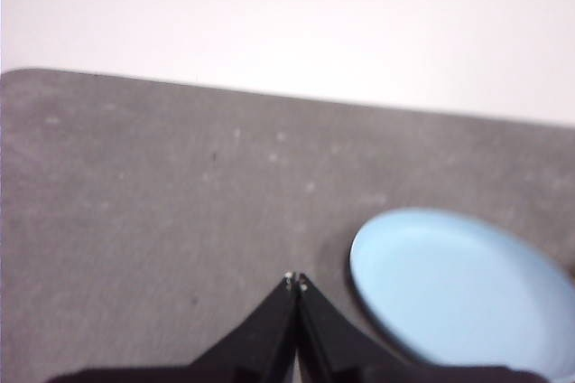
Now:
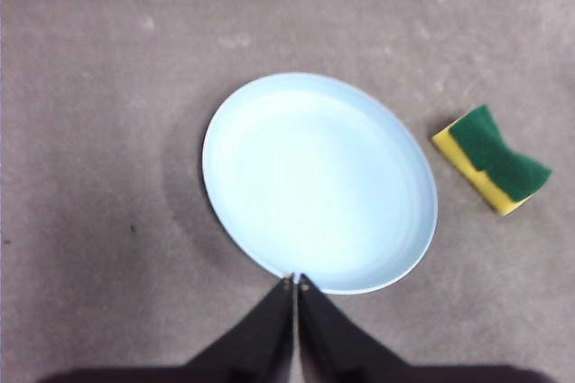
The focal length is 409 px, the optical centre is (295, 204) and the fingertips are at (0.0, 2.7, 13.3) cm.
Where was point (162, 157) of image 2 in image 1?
[315, 263]
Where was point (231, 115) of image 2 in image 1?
[373, 236]
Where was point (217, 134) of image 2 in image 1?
[361, 246]
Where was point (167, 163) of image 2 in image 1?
[319, 268]
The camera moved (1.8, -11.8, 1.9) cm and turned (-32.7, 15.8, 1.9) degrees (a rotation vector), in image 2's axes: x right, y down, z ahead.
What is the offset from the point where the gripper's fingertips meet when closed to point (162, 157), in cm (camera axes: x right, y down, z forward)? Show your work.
Same point in image 1: (315, 263)
Lens distortion: small
Without the rotation = (315, 263) rotated by (32.7, -15.8, -1.9) degrees = (192, 16)
Shift in y = 16 - 157 = -141 px
Pixels from centre = 16 - 204 = -188 px
Depth = (focal length * move down - pixels from centre * move ahead) / shift = (409 * (-11.8) - (-188) * 1.9) / (-141) = (-4826.2 - (-357.2)) / (-141) = -4469 / (-141) = 31.7 cm
Right of the camera = (x - centre x) * depth / focal length = (162 - 295) * 31.7 / 409 = -10.3 cm
Down from the camera = (y - centre y) * depth / focal length = (157 - 204) * 31.7 / 409 = -3.6 cm
From the fingertips = (right, down, depth) - fingertips = (-10.3, -3.6, 31.7) - (0.0, 2.7, 13.3) = (-10.3, -6.3, 18.4) cm
Between the fingers? no
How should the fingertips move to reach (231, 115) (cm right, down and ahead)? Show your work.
Same point in image 1: (373, 236)
Lens distortion: small
Without the rotation = (373, 236) rotated by (32.7, -15.8, -1.9) degrees = (255, -17)
Shift in y = -17 - 115 = -132 px
Pixels from centre = -17 - 204 = -221 px
Depth = (focal length * move down - pixels from centre * move ahead) / shift = (409 * (-11.8) - (-221) * 1.9) / (-132) = (-4826.2 - (-419.9)) / (-132) = -4406.3 / (-132) = 33.4 cm
Right of the camera = (x - centre x) * depth / focal length = (231 - 295) * 33.4 / 409 = -5.2 cm
Down from the camera = (y - centre y) * depth / focal length = (115 - 204) * 33.4 / 409 = -7.3 cm
From the fingertips = (right, down, depth) - fingertips = (-5.2, -7.3, 33.4) - (0.0, 2.7, 13.3) = (-5.2, -10.0, 20.1) cm
Between the fingers? no
